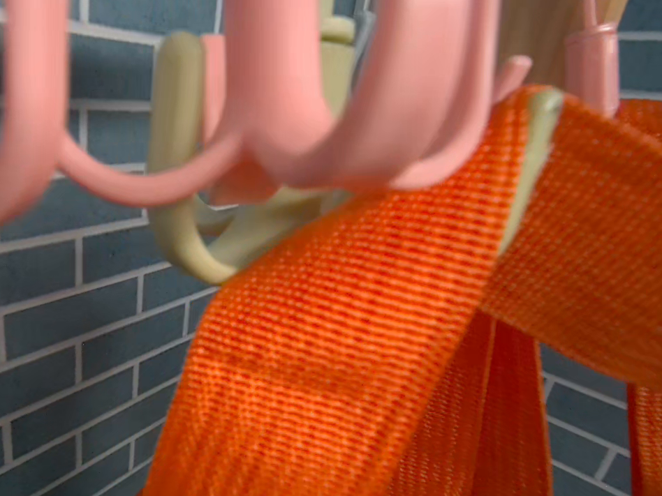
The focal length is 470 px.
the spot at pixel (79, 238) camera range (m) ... 0.309
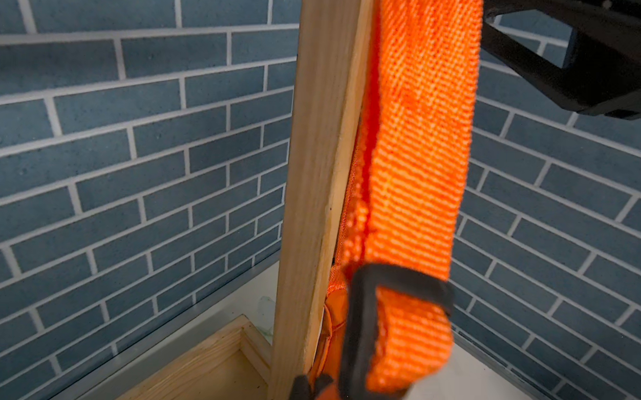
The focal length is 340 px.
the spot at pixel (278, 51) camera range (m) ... 0.464
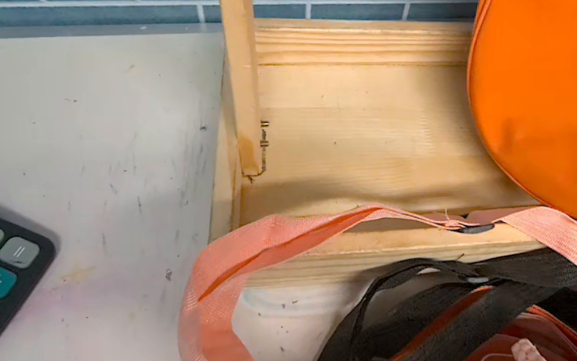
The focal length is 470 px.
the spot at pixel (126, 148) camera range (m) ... 0.449
